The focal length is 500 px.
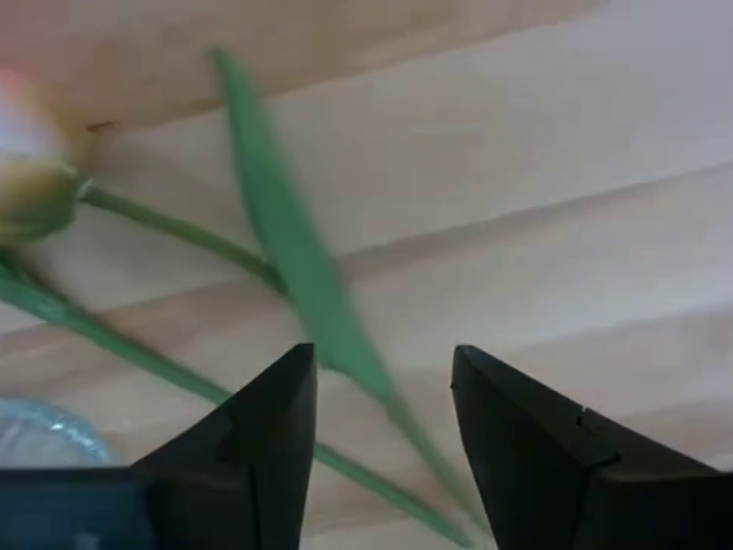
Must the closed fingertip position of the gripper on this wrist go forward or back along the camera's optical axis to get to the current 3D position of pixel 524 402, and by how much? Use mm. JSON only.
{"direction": "back", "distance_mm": 32}

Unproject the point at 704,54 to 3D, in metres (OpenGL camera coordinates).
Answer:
(0.081, 0.053, -0.122)

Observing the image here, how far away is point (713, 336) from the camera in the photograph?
174 mm

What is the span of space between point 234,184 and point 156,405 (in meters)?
0.090

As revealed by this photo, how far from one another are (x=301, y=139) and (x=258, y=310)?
55mm

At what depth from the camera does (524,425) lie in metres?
0.074

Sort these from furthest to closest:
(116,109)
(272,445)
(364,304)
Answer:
1. (364,304)
2. (116,109)
3. (272,445)

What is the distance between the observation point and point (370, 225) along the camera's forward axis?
0.455ft

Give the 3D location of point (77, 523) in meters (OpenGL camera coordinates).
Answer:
(-0.021, -0.018, -0.034)

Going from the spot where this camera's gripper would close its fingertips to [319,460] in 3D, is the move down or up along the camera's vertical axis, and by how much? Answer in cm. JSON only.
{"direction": "down", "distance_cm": 5.3}

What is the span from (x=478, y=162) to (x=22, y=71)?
112mm

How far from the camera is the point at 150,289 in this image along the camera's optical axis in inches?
5.66

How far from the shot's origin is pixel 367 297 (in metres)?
0.152

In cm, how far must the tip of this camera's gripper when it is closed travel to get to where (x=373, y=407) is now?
7.4

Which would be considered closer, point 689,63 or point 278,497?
point 278,497

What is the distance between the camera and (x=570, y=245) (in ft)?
0.487

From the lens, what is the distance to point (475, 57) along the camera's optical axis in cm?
11.7

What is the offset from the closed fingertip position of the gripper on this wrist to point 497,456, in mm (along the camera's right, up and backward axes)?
(17, -10, 27)

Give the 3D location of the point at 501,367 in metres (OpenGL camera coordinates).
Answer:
(0.025, -0.017, -0.094)

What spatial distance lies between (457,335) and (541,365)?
35mm

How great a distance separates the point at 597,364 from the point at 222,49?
0.155 m

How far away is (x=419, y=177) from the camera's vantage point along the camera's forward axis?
0.132 m

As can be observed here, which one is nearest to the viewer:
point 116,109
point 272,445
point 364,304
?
point 272,445

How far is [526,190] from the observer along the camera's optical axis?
13.7cm

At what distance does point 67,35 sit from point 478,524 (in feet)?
0.773

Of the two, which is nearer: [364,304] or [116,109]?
[116,109]
